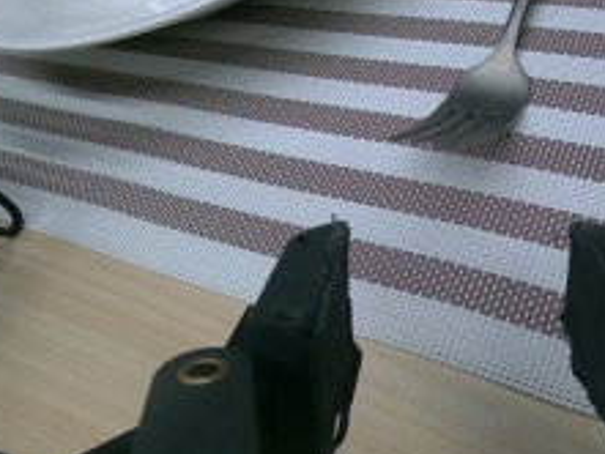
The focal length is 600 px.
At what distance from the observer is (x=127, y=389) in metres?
0.164

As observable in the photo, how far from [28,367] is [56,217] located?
5.3 cm

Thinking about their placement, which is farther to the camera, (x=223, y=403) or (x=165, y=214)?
(x=165, y=214)

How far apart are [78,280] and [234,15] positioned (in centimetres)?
12.0

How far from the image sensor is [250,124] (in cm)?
20.5

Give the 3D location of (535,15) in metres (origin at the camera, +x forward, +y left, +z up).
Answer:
(0.187, -0.077, 0.071)

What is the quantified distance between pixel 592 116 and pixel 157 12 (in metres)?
0.134

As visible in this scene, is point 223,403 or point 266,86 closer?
point 223,403

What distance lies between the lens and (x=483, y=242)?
14.9 centimetres

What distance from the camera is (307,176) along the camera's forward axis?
183 mm

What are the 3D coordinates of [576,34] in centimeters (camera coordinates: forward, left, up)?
(17.6, -8.6, 6.1)

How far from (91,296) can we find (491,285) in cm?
11.6

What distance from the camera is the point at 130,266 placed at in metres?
0.188

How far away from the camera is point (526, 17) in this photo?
0.188 m

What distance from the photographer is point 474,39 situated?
0.191 m

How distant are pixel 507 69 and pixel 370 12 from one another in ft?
0.209

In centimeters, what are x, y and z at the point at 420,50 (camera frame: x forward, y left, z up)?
(19.6, -4.0, 5.9)

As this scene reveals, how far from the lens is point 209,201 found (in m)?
0.191

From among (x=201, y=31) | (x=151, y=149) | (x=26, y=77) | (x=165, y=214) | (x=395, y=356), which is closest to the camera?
(x=395, y=356)

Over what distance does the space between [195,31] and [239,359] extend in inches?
7.89

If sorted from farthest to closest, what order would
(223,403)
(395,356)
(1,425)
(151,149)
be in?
(151,149) > (1,425) > (395,356) > (223,403)

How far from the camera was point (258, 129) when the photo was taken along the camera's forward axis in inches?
7.95

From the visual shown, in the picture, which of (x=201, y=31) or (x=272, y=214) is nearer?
(x=272, y=214)
